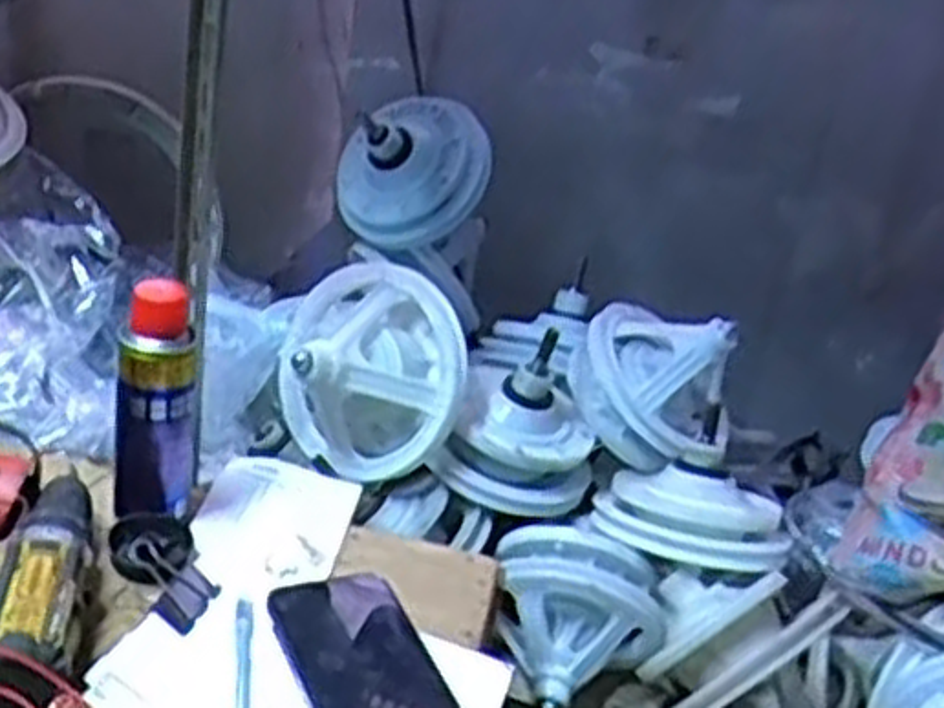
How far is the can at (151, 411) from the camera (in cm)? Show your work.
Edge pixels: (158, 277), (155, 514)
Actual span ≈ 15.5 cm
Span in the image = sqrt((158 - 155)^2 + (514 - 277)^2) = 237 px
Focal length ≈ 1270 px
Depth = focal length * actual span / span in the image = 1270 * 15.5 / 237 = 83.1 cm
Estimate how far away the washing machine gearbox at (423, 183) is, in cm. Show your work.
Edge pixels: (336, 173), (491, 173)
Actual span ≈ 14.0 cm
Span in the image = 491 - 336 = 155 px
Depth = focal length * actual span / span in the image = 1270 * 14.0 / 155 = 114.7 cm
